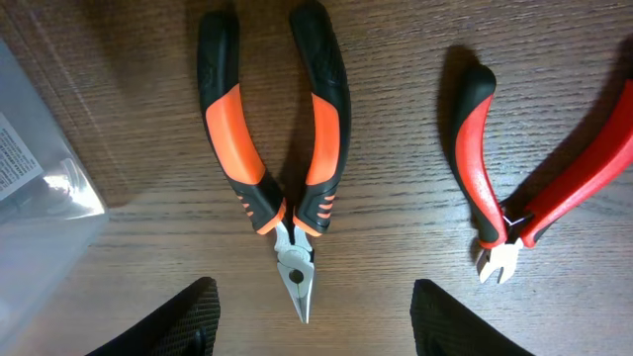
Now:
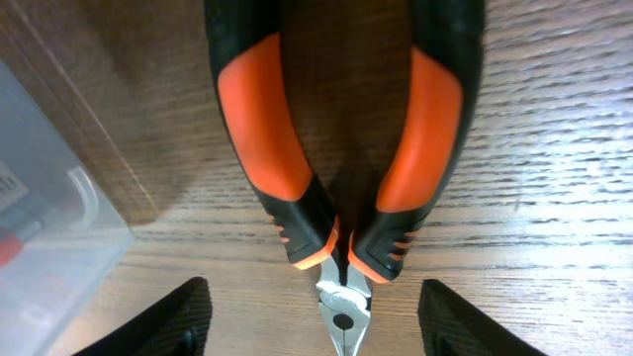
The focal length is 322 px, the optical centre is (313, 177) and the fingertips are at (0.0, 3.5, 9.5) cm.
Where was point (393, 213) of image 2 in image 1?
[316, 184]
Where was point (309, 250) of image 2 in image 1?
[266, 219]
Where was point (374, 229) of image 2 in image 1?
[306, 197]
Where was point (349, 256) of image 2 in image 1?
[294, 220]
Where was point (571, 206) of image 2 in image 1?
[409, 184]
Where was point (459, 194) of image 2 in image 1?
[348, 177]
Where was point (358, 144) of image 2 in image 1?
[287, 145]
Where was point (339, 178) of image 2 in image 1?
[275, 166]
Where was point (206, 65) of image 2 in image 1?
[188, 89]
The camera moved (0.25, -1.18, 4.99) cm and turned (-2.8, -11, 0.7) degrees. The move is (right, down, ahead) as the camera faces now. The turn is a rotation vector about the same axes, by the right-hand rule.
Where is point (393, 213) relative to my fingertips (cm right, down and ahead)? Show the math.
Match in image 1: (316, 184)
Lens distortion: small
With the camera's turn undone = (316, 184) rotated by (2.8, 11, -0.7) degrees = (379, 168)
Shift in y = 168 - 213 = -45 px
Pixels from centre = 168 - 177 = -9 px
Depth = (focal length × move down - pixels from centre × move ahead) / shift = (322 × (-1.18) - (-9) × 4.99) / (-45) = (-379.96 - (-44.91)) / (-45) = -335.05 / (-45) = 7.4 cm
Right of the camera = (x - centre x) × depth / focal length = (393 - 313) × 7.4 / 322 = 1.8 cm
Down from the camera = (y - centre y) × depth / focal length = (213 - 177) × 7.4 / 322 = 0.8 cm
Offset = (right, down, depth) - fingertips = (1.8, 0.8, 7.4) - (0.0, 3.5, 9.5) = (1.8, -2.7, -2.1) cm
Would the fingertips close on that exact spot? no
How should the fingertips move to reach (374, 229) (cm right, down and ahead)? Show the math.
Match in image 1: (306, 197)
Lens distortion: small
With the camera's turn undone = (306, 197) rotated by (2.8, 11, -0.7) degrees = (368, 181)
Shift in y = 181 - 229 = -48 px
Pixels from centre = 181 - 177 = 4 px
Depth = (focal length × move down - pixels from centre × move ahead) / shift = (322 × (-1.18) - 4 × 4.99) / (-48) = (-379.96 - 19.96) / (-48) = -399.92 / (-48) = 8.3 cm
Right of the camera = (x - centre x) × depth / focal length = (374 - 313) × 8.3 / 322 = 1.6 cm
Down from the camera = (y - centre y) × depth / focal length = (229 - 177) × 8.3 / 322 = 1.3 cm
Offset = (right, down, depth) - fingertips = (1.6, 1.3, 8.3) - (0.0, 3.5, 9.5) = (1.6, -2.2, -1.2) cm
Would the fingertips close on that exact spot? no
